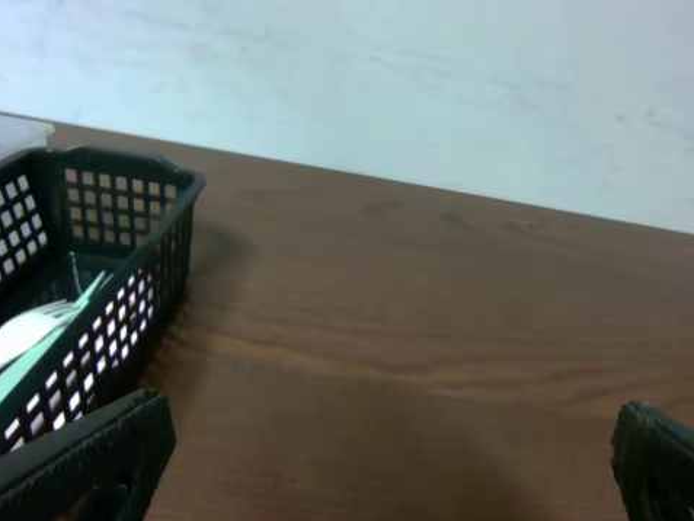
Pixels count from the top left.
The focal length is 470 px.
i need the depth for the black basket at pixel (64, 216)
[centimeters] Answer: 35.3 cm
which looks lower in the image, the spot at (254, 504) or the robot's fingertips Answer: the spot at (254, 504)
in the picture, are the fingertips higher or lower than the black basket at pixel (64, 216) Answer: lower
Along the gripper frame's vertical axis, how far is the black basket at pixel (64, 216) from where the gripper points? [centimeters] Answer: down by 4.5 cm
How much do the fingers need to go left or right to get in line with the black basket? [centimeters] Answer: left by 24.6 cm
